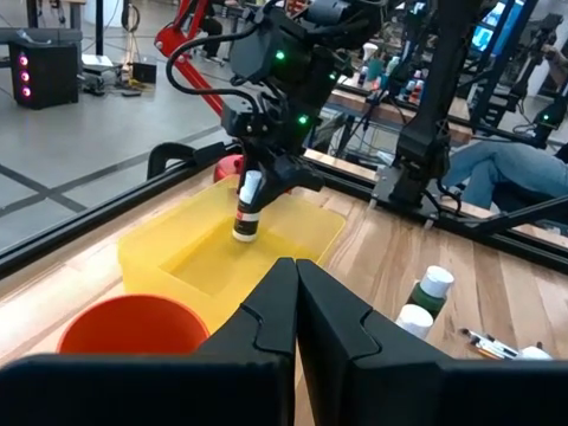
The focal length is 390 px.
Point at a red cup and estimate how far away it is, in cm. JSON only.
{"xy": [131, 337], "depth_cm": 26.5}
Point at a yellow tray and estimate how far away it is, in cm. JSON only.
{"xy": [187, 251], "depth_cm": 50.4}
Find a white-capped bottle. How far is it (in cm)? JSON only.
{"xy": [250, 213], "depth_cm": 52.0}
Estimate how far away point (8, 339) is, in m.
0.345
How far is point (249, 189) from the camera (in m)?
0.506
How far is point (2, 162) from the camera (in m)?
2.251
